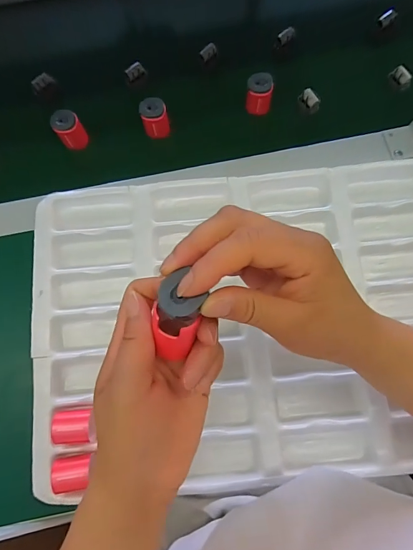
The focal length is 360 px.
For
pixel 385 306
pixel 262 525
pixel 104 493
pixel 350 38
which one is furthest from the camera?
pixel 350 38

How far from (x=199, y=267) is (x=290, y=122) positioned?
0.415 meters

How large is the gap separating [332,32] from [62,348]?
1.689 feet

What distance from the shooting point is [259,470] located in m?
0.342

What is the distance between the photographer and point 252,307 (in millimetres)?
200

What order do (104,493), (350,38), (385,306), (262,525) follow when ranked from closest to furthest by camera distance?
(104,493), (262,525), (385,306), (350,38)

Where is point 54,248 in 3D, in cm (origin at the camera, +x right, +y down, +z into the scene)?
(-16.7, -2.9, 39.1)

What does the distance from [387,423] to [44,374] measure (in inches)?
13.38

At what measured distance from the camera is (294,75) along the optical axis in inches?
19.26

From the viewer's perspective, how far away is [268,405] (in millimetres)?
352

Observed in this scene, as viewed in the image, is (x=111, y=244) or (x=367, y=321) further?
(x=111, y=244)

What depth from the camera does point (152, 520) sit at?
0.211 m

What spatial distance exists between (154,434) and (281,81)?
480 mm

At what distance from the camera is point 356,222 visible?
0.404m

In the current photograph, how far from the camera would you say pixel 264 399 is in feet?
1.156

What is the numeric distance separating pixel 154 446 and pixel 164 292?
9.2 centimetres

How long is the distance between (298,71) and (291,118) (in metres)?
0.059

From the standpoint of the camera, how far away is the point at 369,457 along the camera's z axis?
34.8cm

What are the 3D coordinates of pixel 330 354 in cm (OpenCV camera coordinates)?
(7.8, 5.0, 22.3)

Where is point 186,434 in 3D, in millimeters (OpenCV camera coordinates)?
(-13, 104, 233)

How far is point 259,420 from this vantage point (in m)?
0.349

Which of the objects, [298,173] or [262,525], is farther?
[298,173]

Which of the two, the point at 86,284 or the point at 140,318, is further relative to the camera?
the point at 86,284
